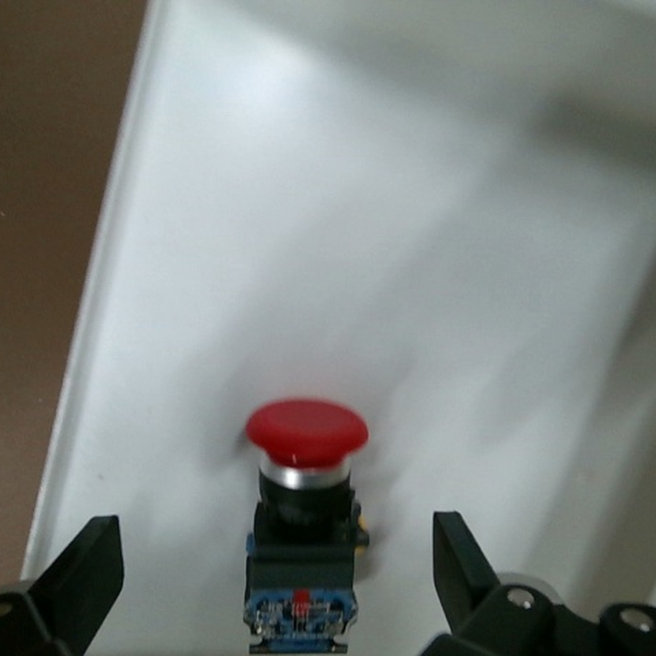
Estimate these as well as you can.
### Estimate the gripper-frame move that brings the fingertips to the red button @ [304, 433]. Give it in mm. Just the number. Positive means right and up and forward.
8, 9, 60

